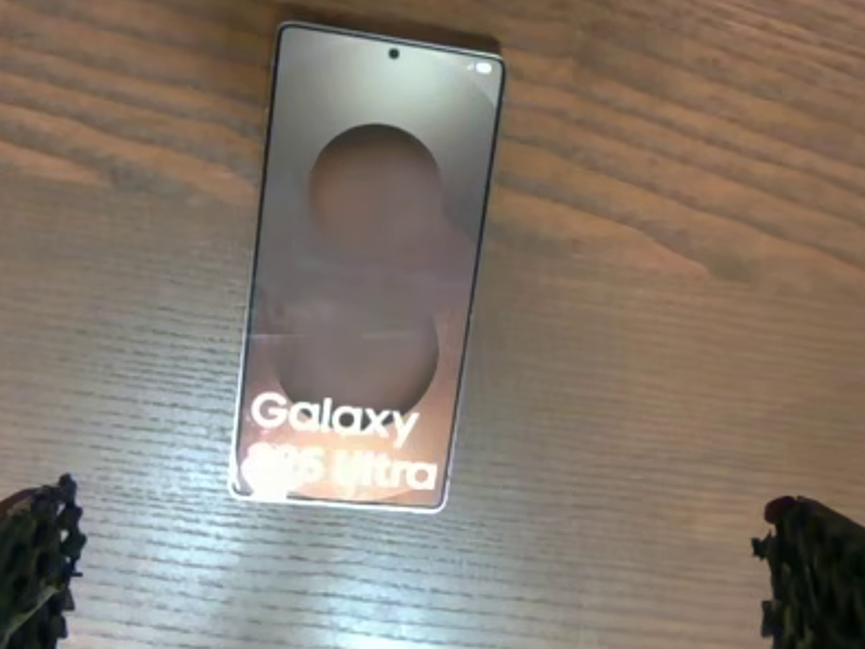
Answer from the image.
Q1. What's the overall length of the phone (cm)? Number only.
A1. 16.0

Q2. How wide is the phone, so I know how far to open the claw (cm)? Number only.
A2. 7.5

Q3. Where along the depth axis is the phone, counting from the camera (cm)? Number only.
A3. 23.3

